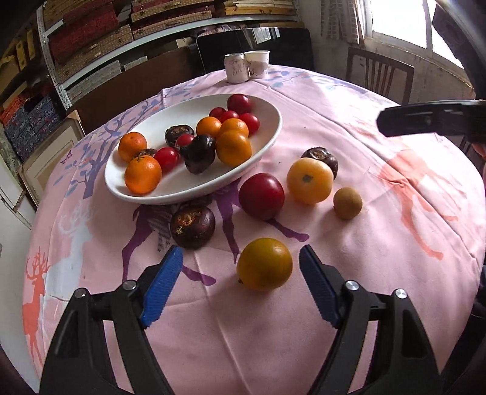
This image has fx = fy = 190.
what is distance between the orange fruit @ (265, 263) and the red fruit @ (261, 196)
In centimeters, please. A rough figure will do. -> Looks like 6 cm.
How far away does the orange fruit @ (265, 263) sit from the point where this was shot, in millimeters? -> Around 109 mm.
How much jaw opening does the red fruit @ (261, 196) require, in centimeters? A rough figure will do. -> About 4 cm, judging by the image.
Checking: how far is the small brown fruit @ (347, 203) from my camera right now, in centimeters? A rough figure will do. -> Its depth is about 14 cm.
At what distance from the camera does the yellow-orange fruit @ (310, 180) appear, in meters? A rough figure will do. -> It's 0.15 m away.
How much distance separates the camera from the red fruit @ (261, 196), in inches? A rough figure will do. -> Depth: 6 in.
